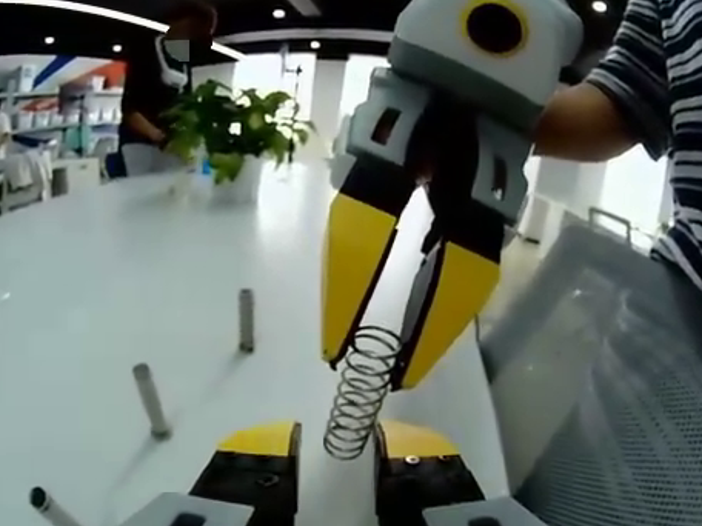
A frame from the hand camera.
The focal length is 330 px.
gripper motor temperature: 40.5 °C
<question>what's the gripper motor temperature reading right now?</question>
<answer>the gripper motor is reading 40.5 °C.</answer>
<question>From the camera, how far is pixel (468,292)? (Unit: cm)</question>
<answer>9.5 centimeters</answer>
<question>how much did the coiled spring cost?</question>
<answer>can't tell from the photo</answer>
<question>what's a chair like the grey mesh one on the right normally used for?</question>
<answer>it's normally used for sitting on.</answer>
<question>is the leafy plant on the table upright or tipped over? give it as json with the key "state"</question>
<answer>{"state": "upright"}</answer>
